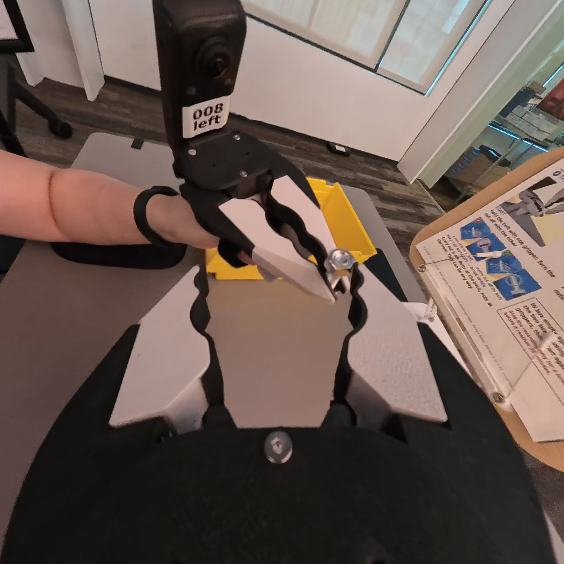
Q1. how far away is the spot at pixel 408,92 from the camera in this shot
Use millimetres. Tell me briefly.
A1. The z-distance from the camera to the spot at pixel 408,92 is 2580mm.

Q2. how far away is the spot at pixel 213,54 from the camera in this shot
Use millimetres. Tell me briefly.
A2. The z-distance from the camera to the spot at pixel 213,54 is 127mm.

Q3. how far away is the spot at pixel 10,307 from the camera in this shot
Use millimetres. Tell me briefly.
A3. The z-distance from the camera to the spot at pixel 10,307 is 296mm.

